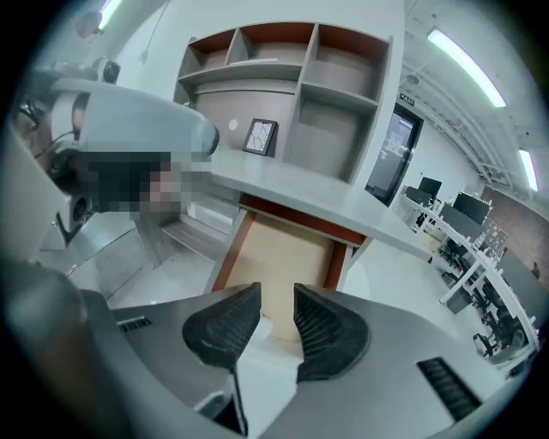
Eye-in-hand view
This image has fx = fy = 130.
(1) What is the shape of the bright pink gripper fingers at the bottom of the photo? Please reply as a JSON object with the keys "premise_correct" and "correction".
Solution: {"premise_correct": false, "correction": "The gripper fingers are black, not bright pink."}
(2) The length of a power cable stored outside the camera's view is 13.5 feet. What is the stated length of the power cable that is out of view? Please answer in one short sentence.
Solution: The power cable is stated to be 13.5 feet long.
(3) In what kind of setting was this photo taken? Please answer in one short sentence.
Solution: The photo was taken indoors, in a room resembling an office or laboratory.
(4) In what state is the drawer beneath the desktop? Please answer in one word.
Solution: Open
(5) What distance is there between point column 306, row 312 and the tan-bottomed wooden drawer @ column 287, row 258?
Solution: 15.6 cm.
